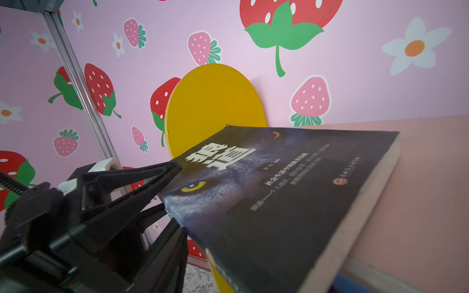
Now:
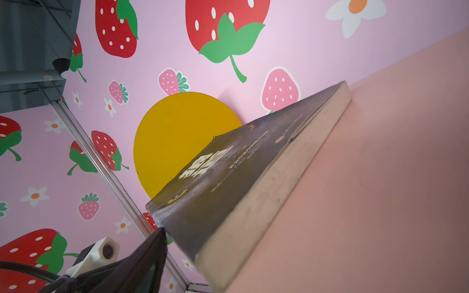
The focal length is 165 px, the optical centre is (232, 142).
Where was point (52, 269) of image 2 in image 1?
[14, 196]
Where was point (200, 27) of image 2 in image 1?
[256, 3]
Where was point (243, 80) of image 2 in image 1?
[280, 75]
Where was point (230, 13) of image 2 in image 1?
[293, 4]
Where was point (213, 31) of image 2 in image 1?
[269, 14]
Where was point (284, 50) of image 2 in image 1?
[331, 62]
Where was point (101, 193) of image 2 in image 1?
[82, 133]
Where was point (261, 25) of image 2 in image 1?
[319, 29]
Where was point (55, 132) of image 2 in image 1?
[41, 49]
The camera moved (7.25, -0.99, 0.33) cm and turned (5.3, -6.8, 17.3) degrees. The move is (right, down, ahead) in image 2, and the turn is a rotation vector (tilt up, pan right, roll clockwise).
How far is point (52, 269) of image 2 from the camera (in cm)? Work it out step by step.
In image 1: (14, 196)
Lens distortion: small, but non-square pixels can throw off triangulation
Depth by eye ≈ 53.9 cm
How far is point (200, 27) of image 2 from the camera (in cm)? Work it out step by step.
In image 1: (256, 3)
Lens distortion: small, but non-square pixels can throw off triangulation
Depth by eye ≈ 31.5 cm
